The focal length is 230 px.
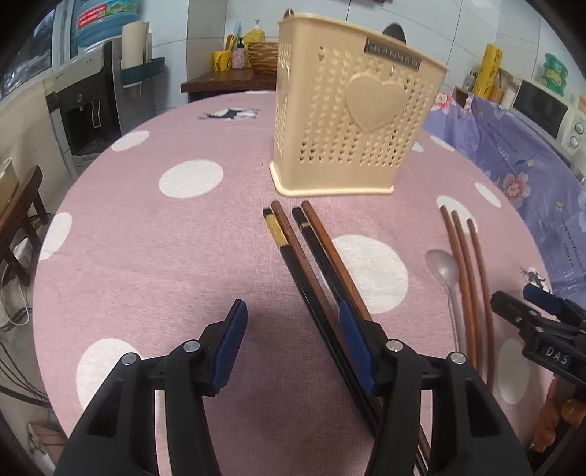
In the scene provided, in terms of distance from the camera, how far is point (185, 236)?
0.528ft

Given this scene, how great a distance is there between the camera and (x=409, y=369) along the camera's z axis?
0.200 feet

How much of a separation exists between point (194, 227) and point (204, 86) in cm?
72.5

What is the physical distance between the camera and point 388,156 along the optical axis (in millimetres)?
189

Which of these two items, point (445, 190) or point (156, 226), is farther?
point (445, 190)

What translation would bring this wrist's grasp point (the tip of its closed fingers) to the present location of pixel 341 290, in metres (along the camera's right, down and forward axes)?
(0.032, -0.006, 0.012)

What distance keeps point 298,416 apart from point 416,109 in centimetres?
23.9

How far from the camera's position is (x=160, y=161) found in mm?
226

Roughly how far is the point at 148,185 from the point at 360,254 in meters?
0.218

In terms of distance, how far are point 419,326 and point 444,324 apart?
2.5cm

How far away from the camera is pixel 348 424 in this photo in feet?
0.304

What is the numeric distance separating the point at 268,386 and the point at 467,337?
0.507 ft

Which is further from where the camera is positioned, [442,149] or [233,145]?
[442,149]

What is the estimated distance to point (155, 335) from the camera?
11.0 cm

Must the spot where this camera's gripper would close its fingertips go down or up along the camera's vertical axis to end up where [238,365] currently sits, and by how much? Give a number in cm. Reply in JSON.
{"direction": "down", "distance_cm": 3.2}

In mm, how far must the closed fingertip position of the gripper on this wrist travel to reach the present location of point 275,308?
12

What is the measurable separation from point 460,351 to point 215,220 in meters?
0.221

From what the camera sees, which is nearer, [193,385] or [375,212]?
[193,385]

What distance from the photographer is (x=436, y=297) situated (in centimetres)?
15.1

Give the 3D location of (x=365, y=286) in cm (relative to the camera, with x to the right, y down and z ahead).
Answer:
(5.1, 2.9, 15.2)

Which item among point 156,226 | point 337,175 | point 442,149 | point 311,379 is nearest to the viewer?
point 311,379

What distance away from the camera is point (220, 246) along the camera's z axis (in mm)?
159

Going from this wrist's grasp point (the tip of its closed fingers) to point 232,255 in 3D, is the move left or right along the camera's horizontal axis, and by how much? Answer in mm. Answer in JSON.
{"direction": "left", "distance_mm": 43}

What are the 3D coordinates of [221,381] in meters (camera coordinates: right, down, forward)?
(-0.026, 0.050, 0.068)

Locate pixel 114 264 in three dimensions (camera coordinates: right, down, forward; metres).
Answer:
(-0.140, 0.015, 0.135)

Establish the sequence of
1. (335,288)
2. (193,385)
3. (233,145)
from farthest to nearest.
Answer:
(233,145) > (335,288) > (193,385)

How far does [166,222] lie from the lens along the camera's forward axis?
0.547 ft
